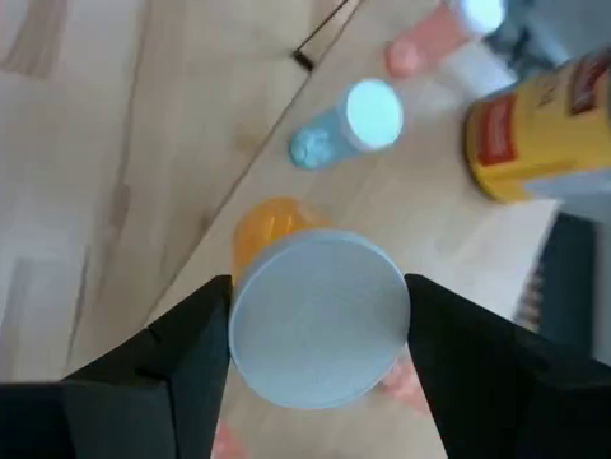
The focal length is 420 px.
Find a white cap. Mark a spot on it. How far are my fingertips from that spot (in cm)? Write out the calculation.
Where the fingertips would meet: pixel (328, 296), depth ≈ 10.9 cm
White cap: pixel (321, 310), depth ≈ 9.7 cm
Ahead = object depth − fingertip depth = 9.7 − 10.9 = -1.2 cm
Right of the fingertips ≈ -0.3 cm
Down from the fingertips ≈ 0.1 cm
Total distance = √(ahead² + right² + down²) = √((-1.2)² + (-0.3)² + 0.1²) = 1.2 cm
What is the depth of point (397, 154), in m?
0.273
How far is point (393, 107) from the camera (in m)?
0.188
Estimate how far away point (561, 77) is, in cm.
22.5
